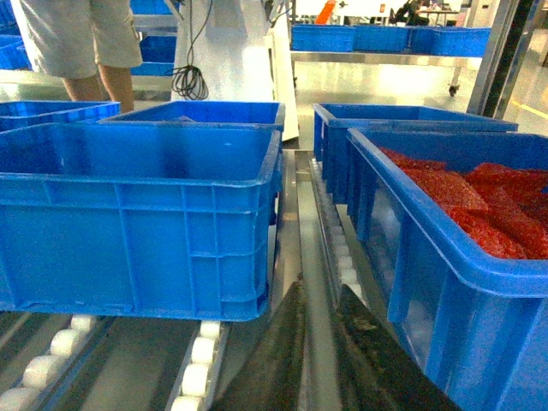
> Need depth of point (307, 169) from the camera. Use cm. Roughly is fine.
98
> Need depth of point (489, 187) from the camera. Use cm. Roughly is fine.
56
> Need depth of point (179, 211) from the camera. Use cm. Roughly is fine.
33
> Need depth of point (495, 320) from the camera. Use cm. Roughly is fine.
22
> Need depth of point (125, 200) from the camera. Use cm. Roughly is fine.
33
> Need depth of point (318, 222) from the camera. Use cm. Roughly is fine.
69
